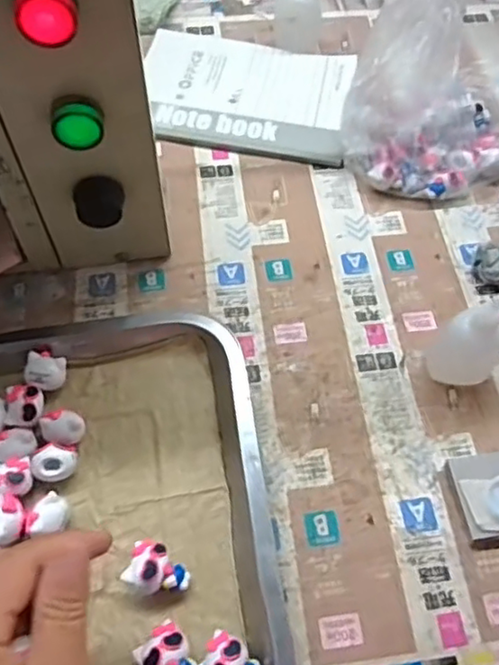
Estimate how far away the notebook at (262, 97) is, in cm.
58.3
